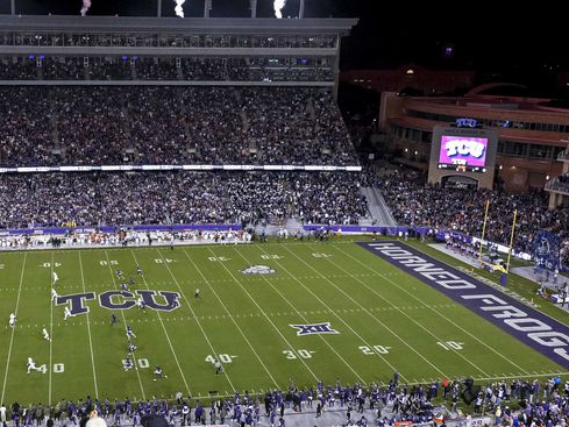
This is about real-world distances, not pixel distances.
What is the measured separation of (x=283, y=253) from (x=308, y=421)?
2342 cm

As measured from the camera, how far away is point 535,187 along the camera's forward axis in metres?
60.9

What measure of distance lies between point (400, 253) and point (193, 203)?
16.3 meters

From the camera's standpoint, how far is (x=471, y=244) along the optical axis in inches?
2045

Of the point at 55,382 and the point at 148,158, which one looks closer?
the point at 55,382

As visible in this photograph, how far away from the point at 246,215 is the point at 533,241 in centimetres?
1985

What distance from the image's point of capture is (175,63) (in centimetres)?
6991

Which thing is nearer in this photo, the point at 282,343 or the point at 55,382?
the point at 55,382

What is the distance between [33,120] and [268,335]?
3773 cm

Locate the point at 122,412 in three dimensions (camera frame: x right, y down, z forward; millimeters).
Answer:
(-5906, 7165, 24041)

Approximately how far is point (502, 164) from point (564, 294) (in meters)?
23.6

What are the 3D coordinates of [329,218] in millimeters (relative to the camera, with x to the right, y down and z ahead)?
(3145, 288, 56668)

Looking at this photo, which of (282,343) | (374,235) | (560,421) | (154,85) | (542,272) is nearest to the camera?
(560,421)

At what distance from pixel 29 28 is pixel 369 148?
37.8 m

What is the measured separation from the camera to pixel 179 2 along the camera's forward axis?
232ft

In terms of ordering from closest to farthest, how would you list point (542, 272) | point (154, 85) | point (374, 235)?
point (542, 272)
point (374, 235)
point (154, 85)

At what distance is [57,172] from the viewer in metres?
56.4

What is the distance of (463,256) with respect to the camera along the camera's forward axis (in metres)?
50.0

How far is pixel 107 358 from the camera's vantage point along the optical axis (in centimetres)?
2883

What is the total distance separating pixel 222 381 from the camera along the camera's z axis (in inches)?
1106

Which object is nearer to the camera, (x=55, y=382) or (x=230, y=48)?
(x=55, y=382)

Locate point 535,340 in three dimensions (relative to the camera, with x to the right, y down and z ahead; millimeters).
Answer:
(11212, 5845, 35290)

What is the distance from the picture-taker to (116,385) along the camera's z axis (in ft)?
87.4
